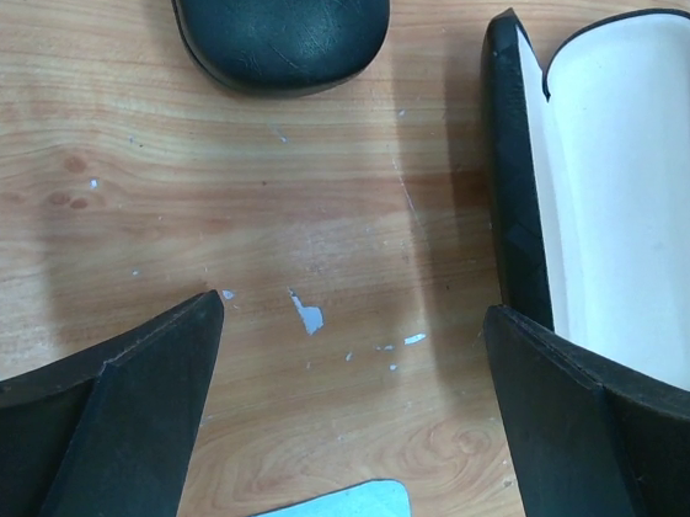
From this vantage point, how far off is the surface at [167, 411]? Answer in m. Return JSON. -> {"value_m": 0.111}
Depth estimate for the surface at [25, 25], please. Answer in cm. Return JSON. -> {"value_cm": 13.4}
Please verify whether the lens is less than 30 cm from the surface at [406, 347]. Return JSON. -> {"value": true}
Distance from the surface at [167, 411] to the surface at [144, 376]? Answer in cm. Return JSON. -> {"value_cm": 1.7}
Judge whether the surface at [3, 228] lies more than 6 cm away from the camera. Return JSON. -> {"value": true}
